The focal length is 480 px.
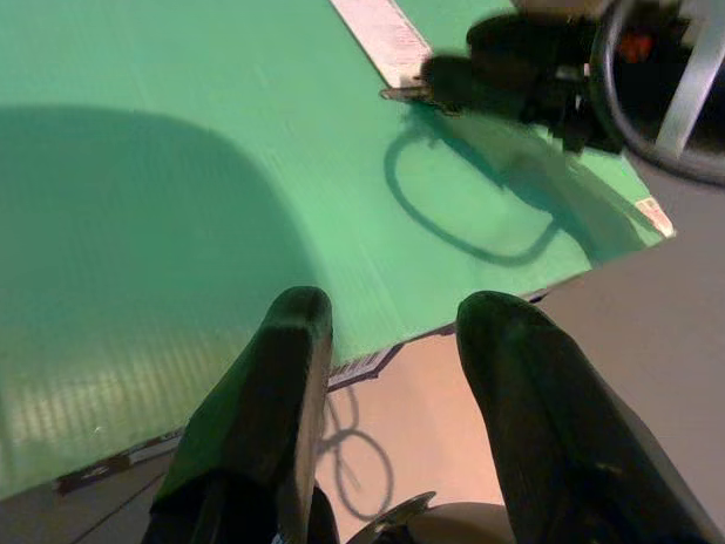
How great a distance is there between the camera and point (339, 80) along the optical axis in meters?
0.229

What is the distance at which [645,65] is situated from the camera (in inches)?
6.47

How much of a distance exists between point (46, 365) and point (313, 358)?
10.3 cm

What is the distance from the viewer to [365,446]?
28.98 inches

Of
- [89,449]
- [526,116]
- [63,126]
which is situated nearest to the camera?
[89,449]

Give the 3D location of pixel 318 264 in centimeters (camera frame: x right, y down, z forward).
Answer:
(-1.6, -0.3, 17.9)

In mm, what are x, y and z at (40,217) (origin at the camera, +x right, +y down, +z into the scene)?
(-100, -17, 147)

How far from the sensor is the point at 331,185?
0.649 feet

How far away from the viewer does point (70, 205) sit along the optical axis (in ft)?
0.499

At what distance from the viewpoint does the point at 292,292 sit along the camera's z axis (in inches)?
3.85

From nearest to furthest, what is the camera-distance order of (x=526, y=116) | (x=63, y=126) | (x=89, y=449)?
(x=89, y=449) < (x=63, y=126) < (x=526, y=116)

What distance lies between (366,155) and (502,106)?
0.065m

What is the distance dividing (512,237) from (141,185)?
6.33 inches

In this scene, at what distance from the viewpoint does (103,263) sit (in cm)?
15.3

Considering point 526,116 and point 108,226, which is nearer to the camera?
point 108,226

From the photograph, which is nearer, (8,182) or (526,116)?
(8,182)

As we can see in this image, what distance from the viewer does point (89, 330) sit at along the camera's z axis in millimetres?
144

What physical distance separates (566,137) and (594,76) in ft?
0.141

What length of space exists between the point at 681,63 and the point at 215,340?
0.181 m

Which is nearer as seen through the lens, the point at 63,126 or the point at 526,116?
the point at 63,126

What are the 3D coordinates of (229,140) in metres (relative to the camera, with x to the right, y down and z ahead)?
(-0.052, -0.052, 0.188)

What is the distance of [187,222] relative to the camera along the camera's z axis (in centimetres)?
16.5

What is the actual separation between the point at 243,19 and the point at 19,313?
6.36 inches
